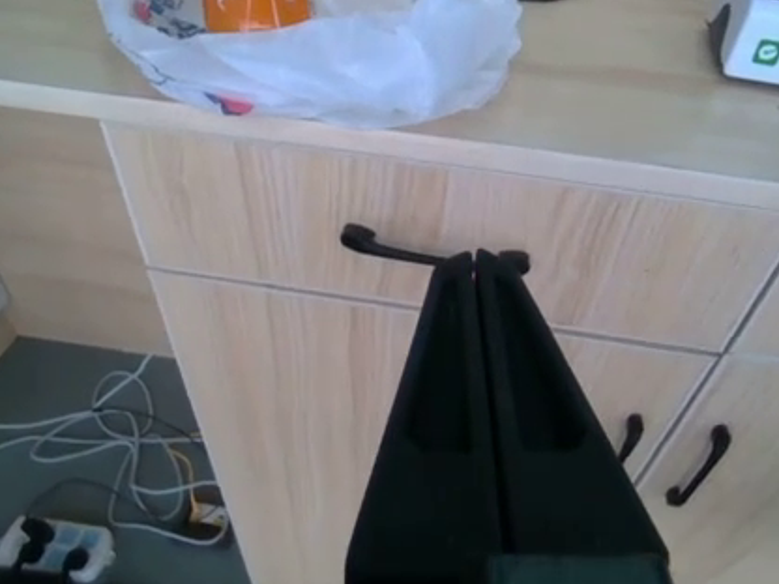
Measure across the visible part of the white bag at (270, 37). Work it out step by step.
Real size ~ 22.1 cm
Edges: (113, 37), (517, 37)
Size in pixels = 517 - 113 = 404 px
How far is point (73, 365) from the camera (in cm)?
128.3
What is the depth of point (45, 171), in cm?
101.4
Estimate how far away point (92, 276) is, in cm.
117.8
